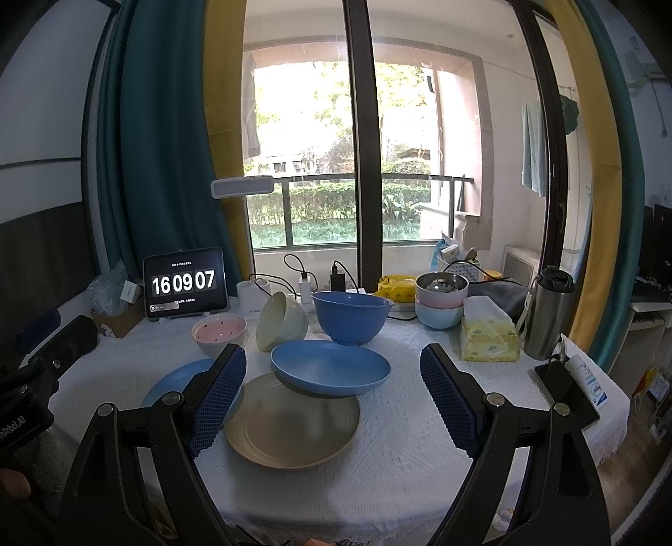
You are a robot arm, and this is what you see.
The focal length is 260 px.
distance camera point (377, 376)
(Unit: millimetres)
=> 402 millimeters.
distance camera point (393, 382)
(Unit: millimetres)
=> Around 400 millimeters.
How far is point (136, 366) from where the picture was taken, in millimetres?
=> Somewhere near 407 millimeters.
